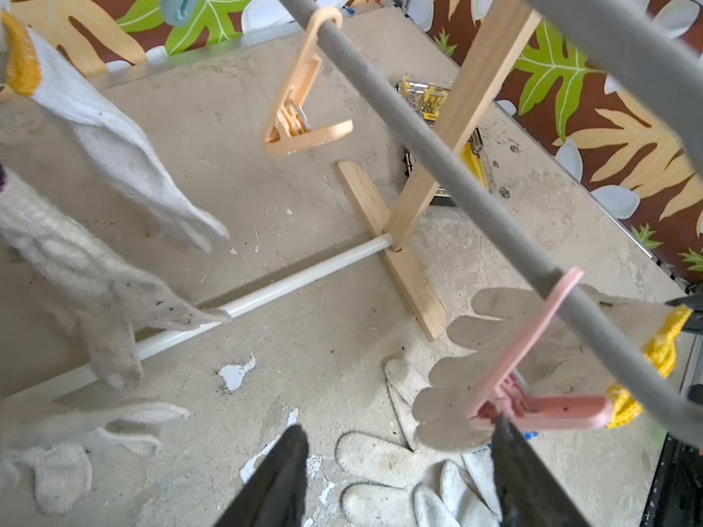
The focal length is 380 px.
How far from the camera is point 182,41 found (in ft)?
1.655

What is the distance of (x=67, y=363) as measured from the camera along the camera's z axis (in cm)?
33.3

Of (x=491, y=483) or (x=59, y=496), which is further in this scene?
(x=491, y=483)

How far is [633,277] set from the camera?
1.673ft

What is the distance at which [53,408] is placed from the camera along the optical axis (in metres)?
0.317

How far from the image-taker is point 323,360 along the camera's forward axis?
0.373 metres

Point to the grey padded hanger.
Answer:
[686, 92]

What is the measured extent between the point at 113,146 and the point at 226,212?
0.181 m

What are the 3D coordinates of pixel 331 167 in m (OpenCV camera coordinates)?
(-0.022, -0.113, 0.467)

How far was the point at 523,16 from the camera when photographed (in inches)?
7.13

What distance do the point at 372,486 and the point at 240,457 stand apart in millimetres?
111

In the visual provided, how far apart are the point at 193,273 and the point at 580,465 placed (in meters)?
0.432

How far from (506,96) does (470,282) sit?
16.12 inches

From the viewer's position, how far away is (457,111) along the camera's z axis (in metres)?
0.253

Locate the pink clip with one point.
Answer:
[541, 407]

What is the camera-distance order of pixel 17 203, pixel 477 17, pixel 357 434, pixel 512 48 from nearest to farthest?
pixel 17 203, pixel 512 48, pixel 357 434, pixel 477 17

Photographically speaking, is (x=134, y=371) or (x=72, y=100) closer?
(x=72, y=100)

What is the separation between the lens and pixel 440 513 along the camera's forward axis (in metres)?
0.324

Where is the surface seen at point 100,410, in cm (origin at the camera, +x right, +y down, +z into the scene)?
(-18.3, 10.1, 32.1)
